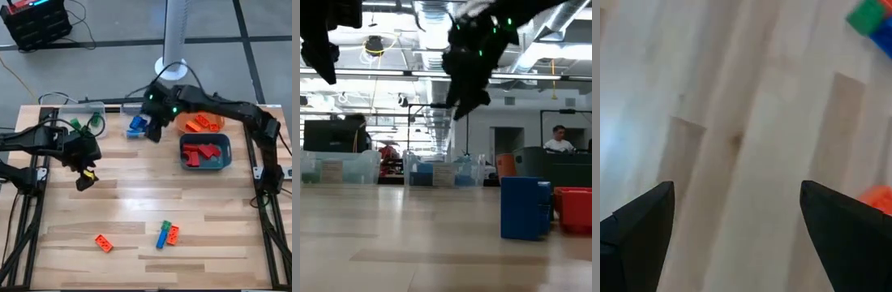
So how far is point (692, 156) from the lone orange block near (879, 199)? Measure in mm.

218 millimeters

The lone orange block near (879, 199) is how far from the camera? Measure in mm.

318 millimeters

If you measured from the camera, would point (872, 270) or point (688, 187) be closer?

Point (872, 270)

